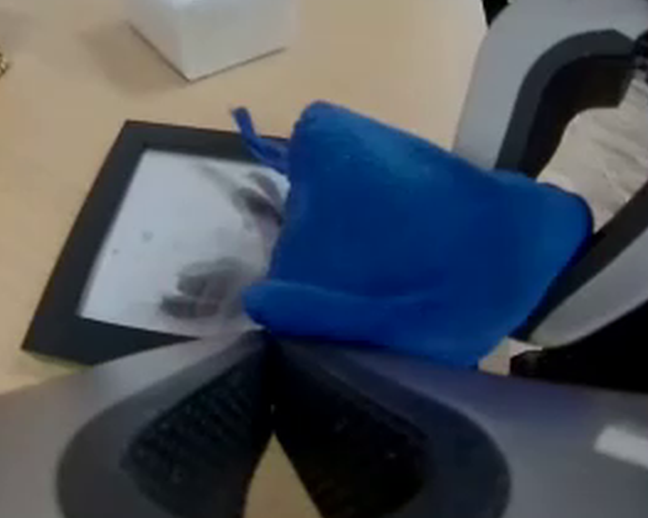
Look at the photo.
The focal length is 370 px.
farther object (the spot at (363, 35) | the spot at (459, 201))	The spot at (363, 35)
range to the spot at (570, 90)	10.5 cm
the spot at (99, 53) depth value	19.6 cm
